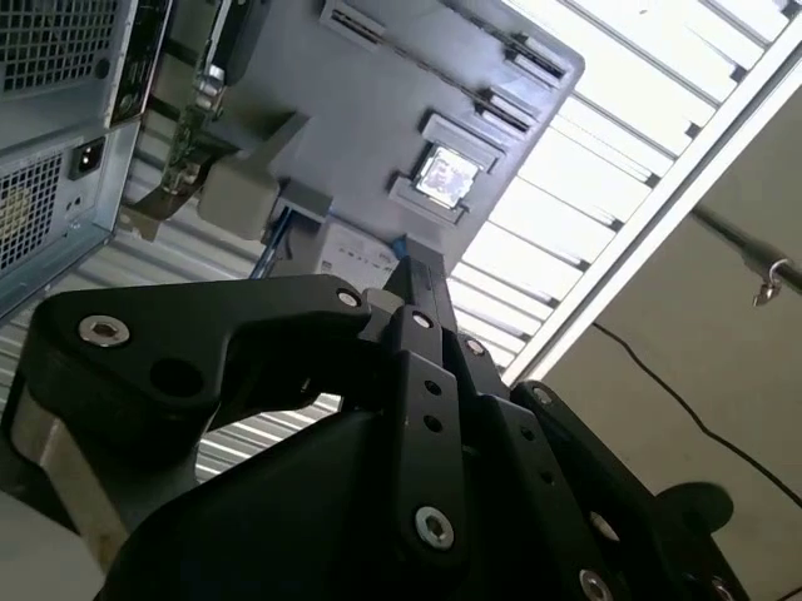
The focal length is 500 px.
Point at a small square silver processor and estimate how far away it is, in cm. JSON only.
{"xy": [446, 175], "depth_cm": 33.6}
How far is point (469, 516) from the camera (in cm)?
7.0
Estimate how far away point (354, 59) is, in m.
0.309
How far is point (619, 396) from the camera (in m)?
1.523
